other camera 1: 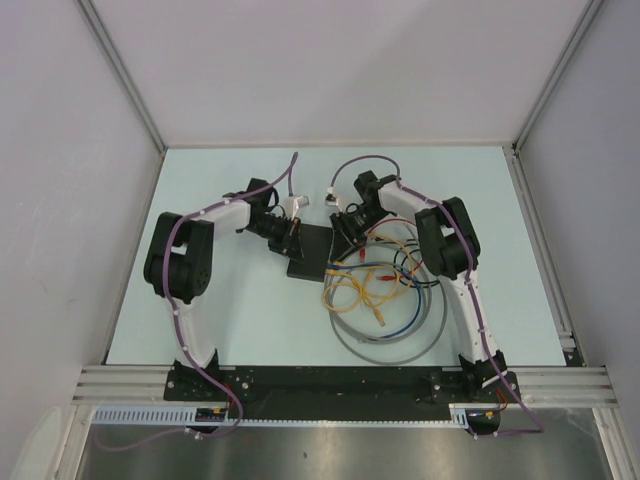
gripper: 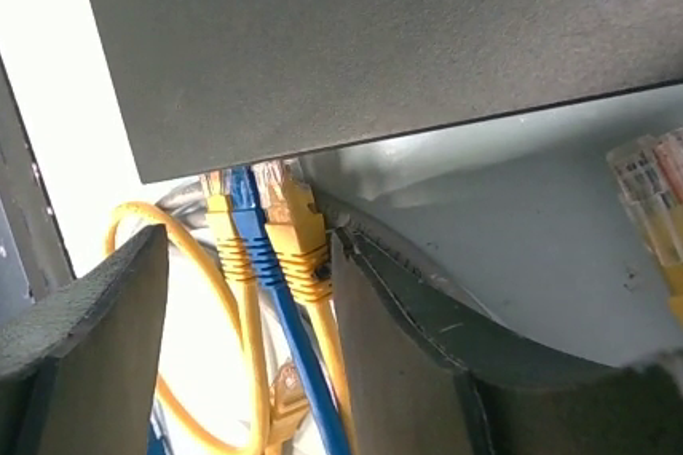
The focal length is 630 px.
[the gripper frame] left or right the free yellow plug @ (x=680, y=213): right
